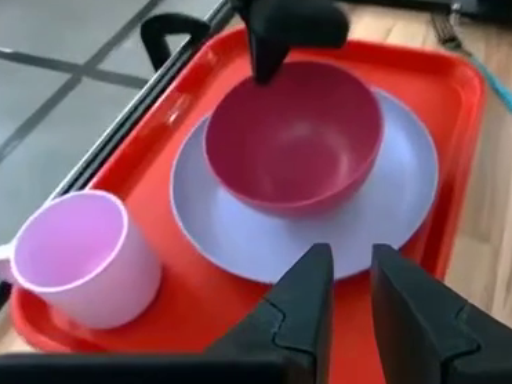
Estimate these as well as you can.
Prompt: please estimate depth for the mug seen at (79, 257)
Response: approximately 37 cm

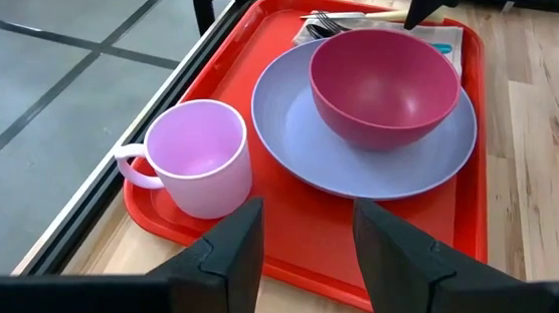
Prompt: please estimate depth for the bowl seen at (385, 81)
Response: approximately 39 cm

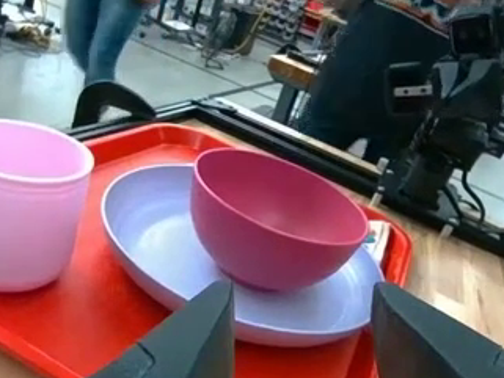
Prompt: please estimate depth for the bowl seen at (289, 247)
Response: approximately 35 cm

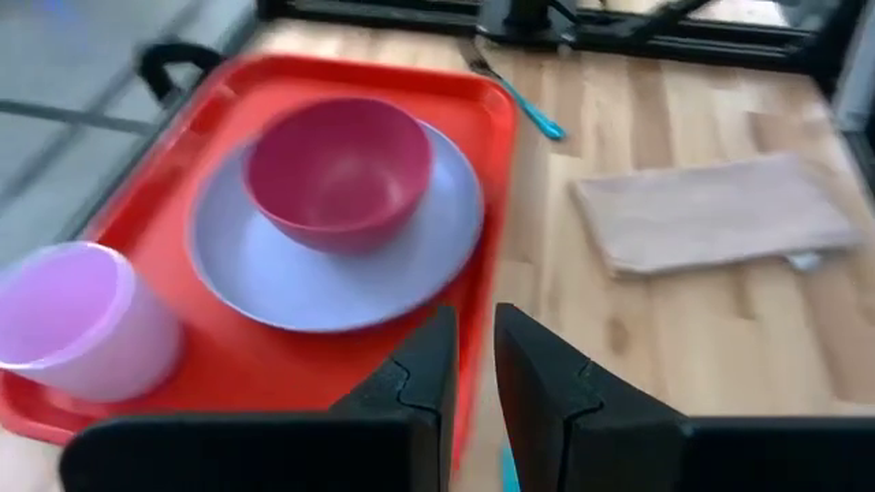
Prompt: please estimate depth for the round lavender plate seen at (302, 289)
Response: approximately 37 cm

